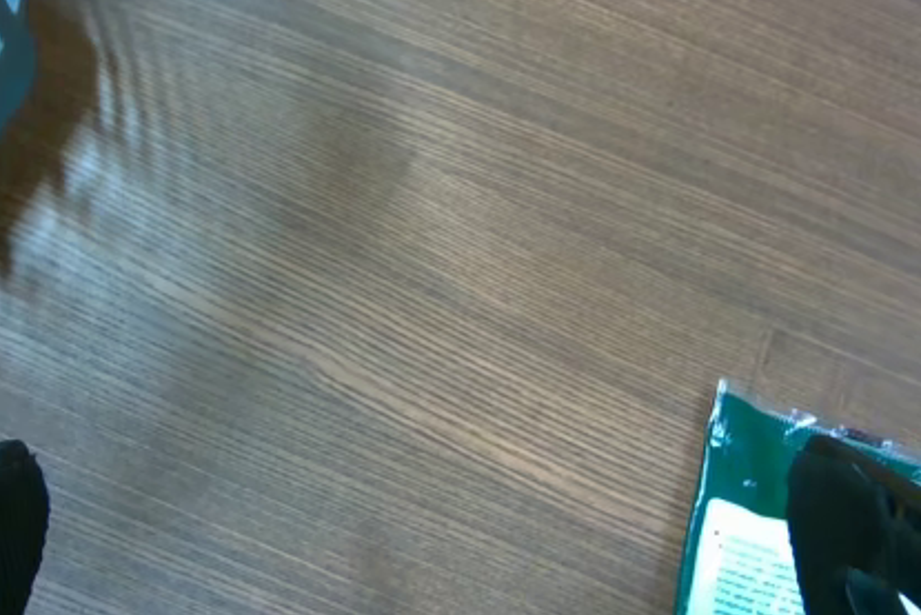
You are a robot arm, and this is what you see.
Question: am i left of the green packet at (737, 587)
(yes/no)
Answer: Yes

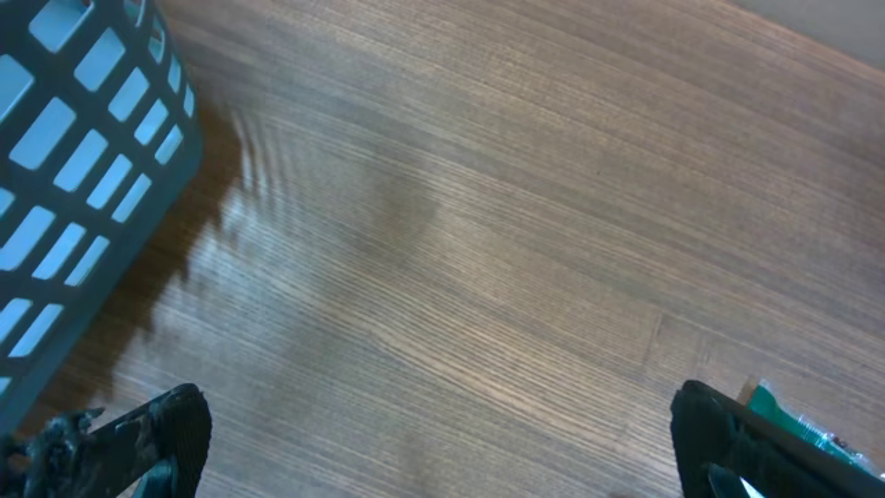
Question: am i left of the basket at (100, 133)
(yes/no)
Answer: No

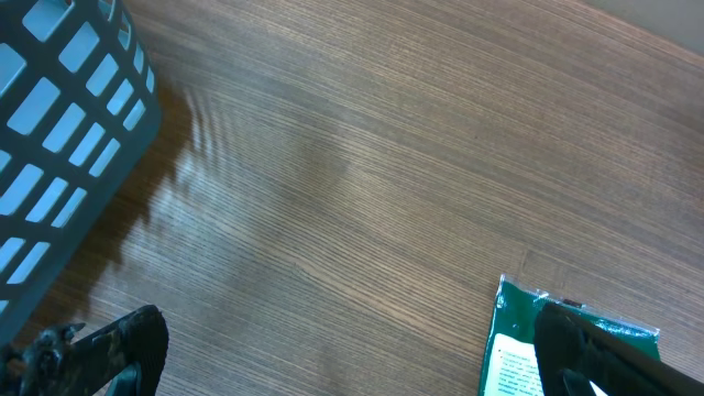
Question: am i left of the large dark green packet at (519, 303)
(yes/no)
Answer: Yes

